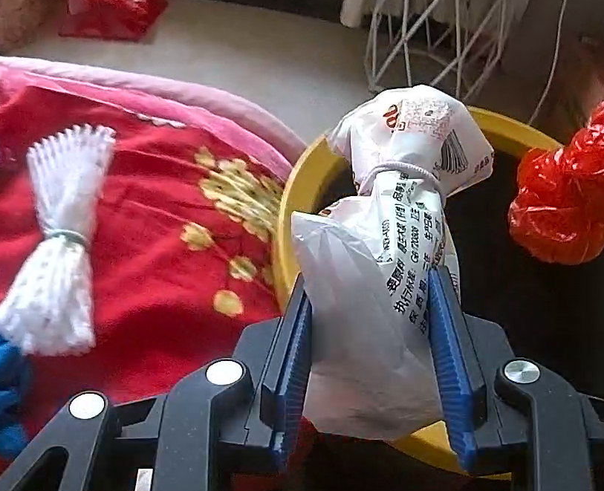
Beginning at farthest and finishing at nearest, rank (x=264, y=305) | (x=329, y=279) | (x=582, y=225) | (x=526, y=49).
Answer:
1. (x=526, y=49)
2. (x=264, y=305)
3. (x=582, y=225)
4. (x=329, y=279)

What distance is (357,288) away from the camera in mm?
111

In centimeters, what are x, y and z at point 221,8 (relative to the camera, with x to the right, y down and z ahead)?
(-29.8, -78.9, 139.4)

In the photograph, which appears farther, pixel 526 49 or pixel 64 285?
pixel 526 49

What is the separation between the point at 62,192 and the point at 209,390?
0.646 feet

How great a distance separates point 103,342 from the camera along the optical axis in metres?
0.208

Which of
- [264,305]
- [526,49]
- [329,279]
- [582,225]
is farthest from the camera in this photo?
[526,49]

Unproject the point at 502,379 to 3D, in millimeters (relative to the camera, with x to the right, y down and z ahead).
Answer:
(36, 26, 76)

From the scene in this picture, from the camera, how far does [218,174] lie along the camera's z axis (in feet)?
0.957

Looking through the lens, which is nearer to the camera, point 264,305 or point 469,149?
point 469,149

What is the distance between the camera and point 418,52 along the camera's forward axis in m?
1.311

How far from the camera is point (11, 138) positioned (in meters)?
0.268

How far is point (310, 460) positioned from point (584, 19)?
1.461 metres

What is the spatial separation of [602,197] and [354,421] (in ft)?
0.535

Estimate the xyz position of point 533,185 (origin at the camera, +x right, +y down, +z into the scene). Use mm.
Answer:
(124, -30, 223)

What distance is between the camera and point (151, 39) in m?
1.254

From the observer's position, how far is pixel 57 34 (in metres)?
1.216

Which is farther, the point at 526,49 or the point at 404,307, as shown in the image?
the point at 526,49

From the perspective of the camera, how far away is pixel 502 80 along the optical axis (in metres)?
1.315

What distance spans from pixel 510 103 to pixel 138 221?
1303 millimetres

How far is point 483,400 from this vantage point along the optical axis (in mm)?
76

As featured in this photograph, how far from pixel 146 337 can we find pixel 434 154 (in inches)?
6.34

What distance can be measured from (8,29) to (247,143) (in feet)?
4.226
